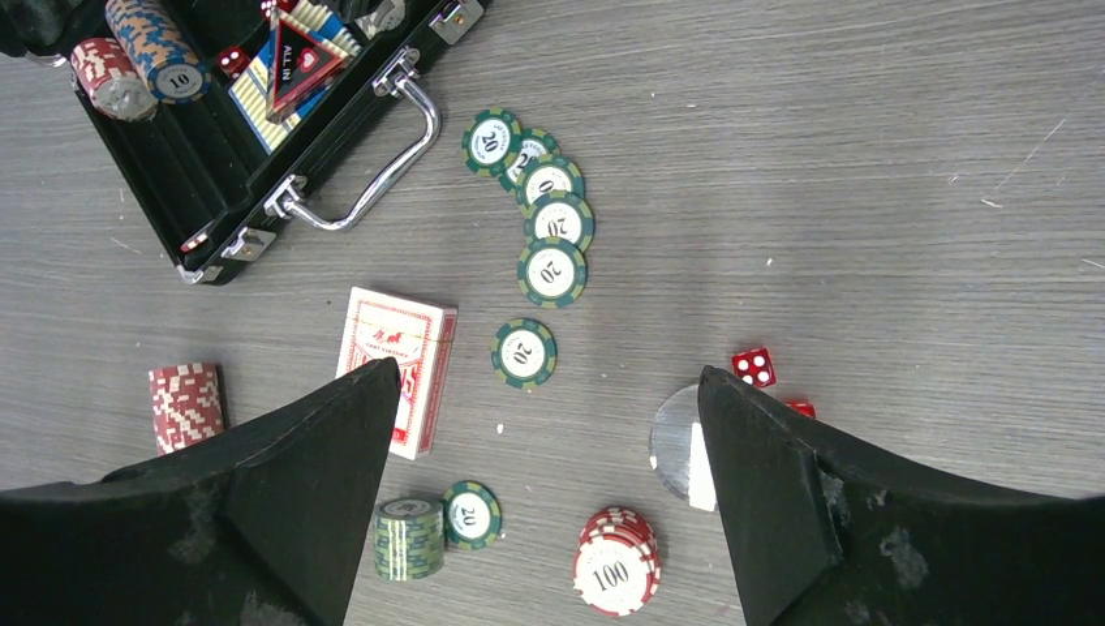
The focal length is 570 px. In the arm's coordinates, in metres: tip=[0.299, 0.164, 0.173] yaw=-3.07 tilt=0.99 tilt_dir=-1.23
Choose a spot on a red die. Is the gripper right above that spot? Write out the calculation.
Red die: pixel (746, 361)
Spot straight below the gripper: (659, 362)
Gap right in the image ≈ 0.044 m
Gap up in the image ≈ 0.002 m
Image right, in the arm's axes = (cos(yaw), sin(yaw)) = (cos(-3.07), sin(-3.07)) = (-0.997, -0.072)
Image up, in the arm's axes = (-sin(yaw), cos(yaw)) = (0.072, -0.997)
Move = gap right × image right + gap up × image up = 0.044 × (-0.997, -0.072) + 0.002 × (0.072, -0.997) = (-0.044, -0.005) m
Goal = tip + move = (0.299, 0.164) + (-0.044, -0.005) = (0.255, 0.159) m
Distance to move = √((-0.044)² + (-0.005)²) = 0.044 m
Lined up (within 0.02 m)? 0.044 ≥ 0.02, so no
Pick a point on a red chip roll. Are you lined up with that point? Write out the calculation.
Red chip roll: pixel (181, 384)
Spot straight below the gripper: (659, 362)
Gap right in the image ≈ -0.312 m
Gap up in the image ≈ -0.020 m
Image right, in the arm's axes = (cos(yaw), sin(yaw)) = (cos(-3.07), sin(-3.07)) = (-0.997, -0.072)
Image up, in the arm's axes = (-sin(yaw), cos(yaw)) = (0.072, -0.997)
Move = gap right × image right + gap up × image up = -0.312 × (-0.997, -0.072) + (-0.020) × (0.072, -0.997) = (0.310, 0.042) m
Goal = tip + move = (0.299, 0.164) + (0.310, 0.042) = (0.609, 0.206) m
Distance to move = √(0.310² + 0.042²) = 0.313 m
Lined up (within 0.02 m)? 0.313 ≥ 0.02, so no
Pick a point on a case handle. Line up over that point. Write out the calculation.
Case handle: pixel (396, 78)
Spot straight below the gripper: (659, 362)
Gap right in the image ≈ -0.141 m
Gap up in the image ≈ 0.158 m
Image right, in the arm's axes = (cos(yaw), sin(yaw)) = (cos(-3.07), sin(-3.07)) = (-0.997, -0.072)
Image up, in the arm's axes = (-sin(yaw), cos(yaw)) = (0.072, -0.997)
Move = gap right × image right + gap up × image up = -0.141 × (-0.997, -0.072) + 0.158 × (0.072, -0.997) = (0.152, -0.147) m
Goal = tip + move = (0.299, 0.164) + (0.152, -0.147) = (0.451, 0.017) m
Distance to move = √(0.152² + (-0.147)²) = 0.211 m
Lined up before the move (within 0.02 m)? 0.211 ≥ 0.02, so no
